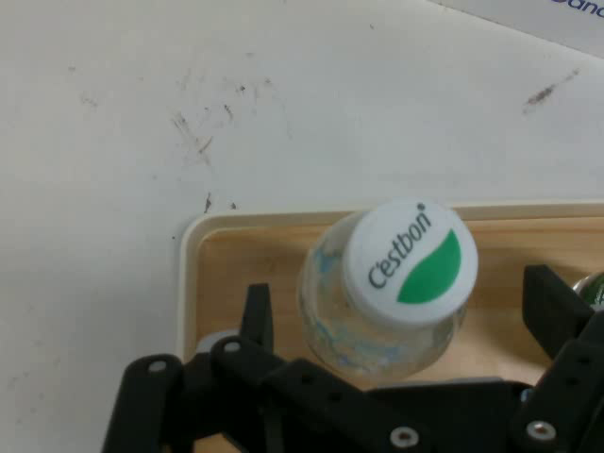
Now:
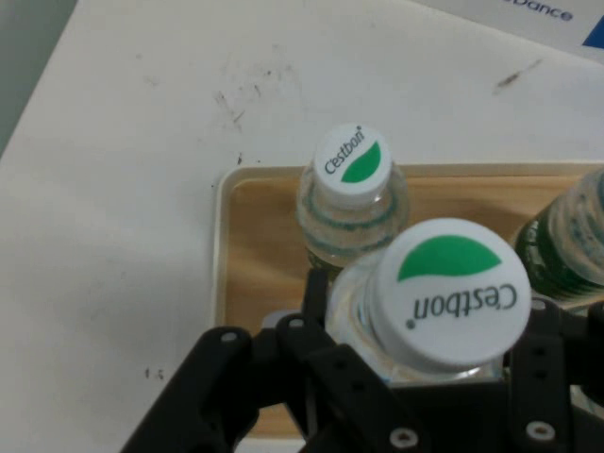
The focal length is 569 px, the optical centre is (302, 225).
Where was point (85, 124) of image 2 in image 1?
[1, 158]
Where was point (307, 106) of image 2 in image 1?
[292, 130]
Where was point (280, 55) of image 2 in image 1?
[256, 65]
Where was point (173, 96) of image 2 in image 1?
[118, 120]
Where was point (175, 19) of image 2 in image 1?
[118, 20]
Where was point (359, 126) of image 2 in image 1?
[419, 205]
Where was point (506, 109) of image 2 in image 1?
[540, 131]
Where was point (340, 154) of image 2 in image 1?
[393, 253]
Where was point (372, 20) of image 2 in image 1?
[369, 21]
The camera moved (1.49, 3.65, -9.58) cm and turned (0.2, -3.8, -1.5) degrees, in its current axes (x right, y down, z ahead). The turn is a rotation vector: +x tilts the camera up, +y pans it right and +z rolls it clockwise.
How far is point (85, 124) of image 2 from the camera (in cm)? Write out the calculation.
In image 1: (1, 158)
Lens distortion: small
Without the rotation = (1, 158) rotated by (-0.2, 3.8, 1.5) degrees = (50, 155)
Shift in x = 50 − 85 = -35 px
Pixels from centre = 50 − 302 = -252 px
Depth = (focal length × move right − pixels from centre × move ahead) / shift = (569 × 1.49 − (-252) × (-9.58)) / (-35) = (847.81 − 2414.16) / (-35) = -1566.35 / (-35) = 44.8 cm
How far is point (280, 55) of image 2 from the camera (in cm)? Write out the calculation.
In image 1: (256, 65)
Lens distortion: small
Without the rotation = (256, 65) rotated by (-0.2, 3.8, 1.5) degrees = (298, 67)
Shift in x = 298 − 280 = 18 px
Pixels from centre = 298 − 302 = -4 px
Depth = (focal length × move right − pixels from centre × move ahead) / shift = (569 × 1.49 − (-4) × (-9.58)) / 18 = (847.81 − 38.32) / 18 = 809.49 / 18 = 45.0 cm
